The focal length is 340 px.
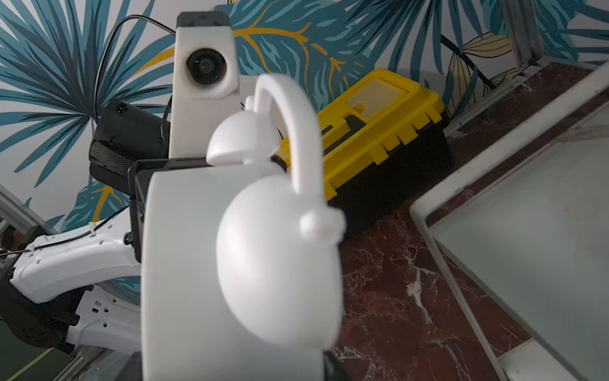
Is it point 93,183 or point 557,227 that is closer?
point 557,227

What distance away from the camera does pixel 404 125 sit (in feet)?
1.98

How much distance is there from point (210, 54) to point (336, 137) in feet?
1.59

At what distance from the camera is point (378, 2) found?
2.209 ft

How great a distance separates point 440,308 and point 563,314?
0.40 metres

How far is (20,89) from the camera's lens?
1.662 feet

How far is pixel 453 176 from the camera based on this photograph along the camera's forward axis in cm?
21.9

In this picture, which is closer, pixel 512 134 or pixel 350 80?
pixel 512 134

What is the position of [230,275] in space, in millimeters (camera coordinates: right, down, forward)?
(-17, 18, 77)

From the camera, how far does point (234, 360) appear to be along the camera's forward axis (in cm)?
7.8

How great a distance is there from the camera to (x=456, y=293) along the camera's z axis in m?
0.26

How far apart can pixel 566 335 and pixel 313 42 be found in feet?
1.94

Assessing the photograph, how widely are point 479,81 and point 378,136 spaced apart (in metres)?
0.37

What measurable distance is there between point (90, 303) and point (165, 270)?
445 millimetres

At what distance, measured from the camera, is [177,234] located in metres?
0.08

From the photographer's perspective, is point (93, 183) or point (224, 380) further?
point (93, 183)

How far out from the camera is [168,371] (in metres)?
0.07

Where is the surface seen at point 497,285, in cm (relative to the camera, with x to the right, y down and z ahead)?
(9.1, 4.3, 19.7)

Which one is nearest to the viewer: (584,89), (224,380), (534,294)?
(224,380)

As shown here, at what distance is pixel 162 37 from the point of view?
556 mm

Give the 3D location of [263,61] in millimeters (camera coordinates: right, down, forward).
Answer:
(-81, -229, 643)

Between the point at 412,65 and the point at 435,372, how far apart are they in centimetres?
52.6

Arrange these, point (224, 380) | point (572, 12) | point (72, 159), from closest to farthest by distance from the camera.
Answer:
point (224, 380) → point (72, 159) → point (572, 12)
